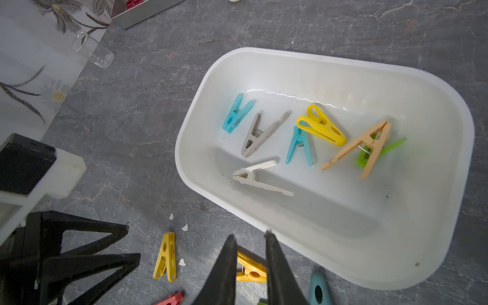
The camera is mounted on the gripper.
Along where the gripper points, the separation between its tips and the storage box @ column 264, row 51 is 0.15 m.
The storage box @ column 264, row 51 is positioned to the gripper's right.
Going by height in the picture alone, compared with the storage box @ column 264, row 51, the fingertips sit lower.
